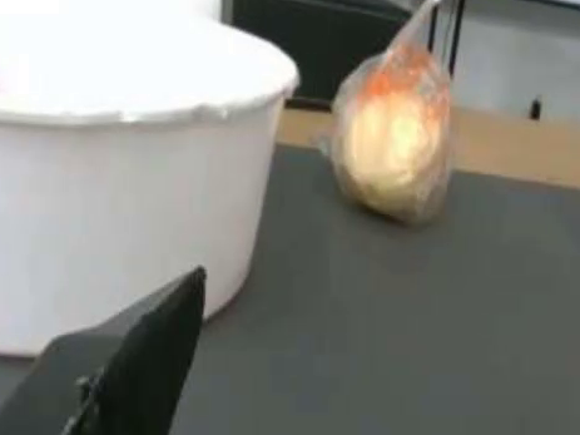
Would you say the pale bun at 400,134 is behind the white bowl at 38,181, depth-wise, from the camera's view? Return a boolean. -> True
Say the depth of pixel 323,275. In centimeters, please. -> Approximately 39.1 centimeters
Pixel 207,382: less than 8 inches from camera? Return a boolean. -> False
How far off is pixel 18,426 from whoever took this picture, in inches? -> Approximately 3.6 inches
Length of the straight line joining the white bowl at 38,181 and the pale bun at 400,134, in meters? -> Approximately 0.268 meters
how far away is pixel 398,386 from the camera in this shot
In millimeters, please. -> Approximately 302 millimeters
